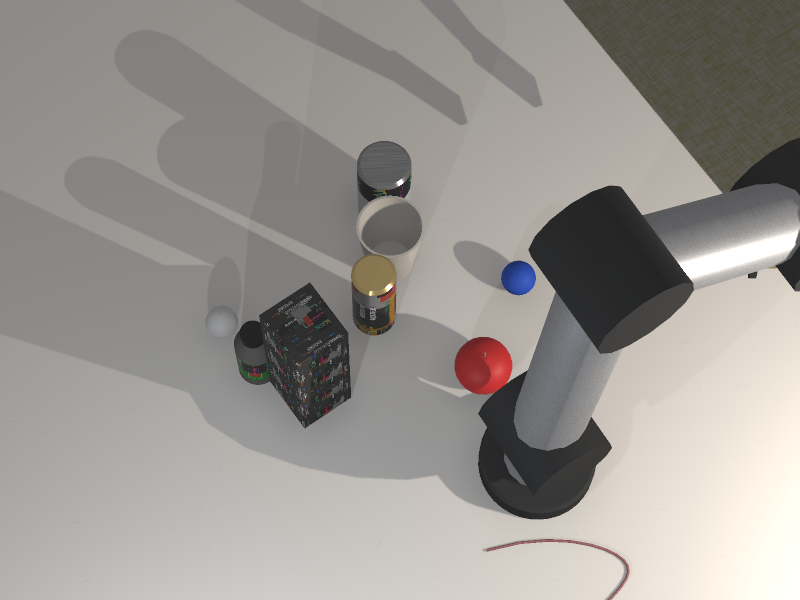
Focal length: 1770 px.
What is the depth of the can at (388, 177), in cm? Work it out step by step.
Physical size ≈ 6.4 cm
Edges: (357, 177), (410, 177)
Apparent size = 410 - 357 = 53 px
Depth = focal length * physical size / apparent size = 1770 * 6.4 / 53 = 213.7 cm
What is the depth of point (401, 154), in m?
2.139
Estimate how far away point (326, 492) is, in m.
2.102
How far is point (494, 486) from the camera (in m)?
2.070
